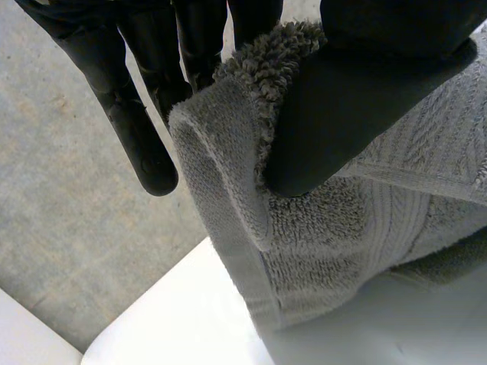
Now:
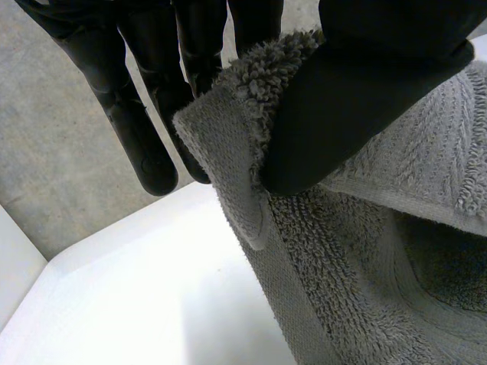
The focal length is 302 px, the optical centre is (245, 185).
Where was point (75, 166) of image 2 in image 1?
[90, 253]
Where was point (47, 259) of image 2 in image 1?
[82, 352]
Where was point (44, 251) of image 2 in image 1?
[76, 344]
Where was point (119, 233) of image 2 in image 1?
[145, 309]
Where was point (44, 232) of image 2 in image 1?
[73, 325]
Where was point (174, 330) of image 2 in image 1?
out of view
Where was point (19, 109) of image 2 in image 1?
[28, 215]
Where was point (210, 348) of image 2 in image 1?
out of view
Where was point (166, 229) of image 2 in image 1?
[190, 298]
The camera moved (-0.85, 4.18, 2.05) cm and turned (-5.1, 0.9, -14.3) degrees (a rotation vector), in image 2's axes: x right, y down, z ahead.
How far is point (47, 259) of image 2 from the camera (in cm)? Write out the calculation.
Same point in image 1: (82, 352)
Lens distortion: small
With the camera's turn undone = (82, 352) rotated by (5.1, -0.9, 14.3) degrees = (50, 276)
Shift in y = 276 − 259 = 17 px
Pixels from centre = 276 − 185 = 91 px
Depth = (focal length × move down − pixels from centre × move ahead) ÷ shift = (302 × 4.18 − 91 × 2.05) ÷ 17 = (1262.36 − 186.55) ÷ 17 = 1075.81 ÷ 17 = 63.3 cm
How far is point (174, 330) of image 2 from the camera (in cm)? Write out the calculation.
Same point in image 1: out of view, so can't triangulate
Depth ≈ 26.7 cm
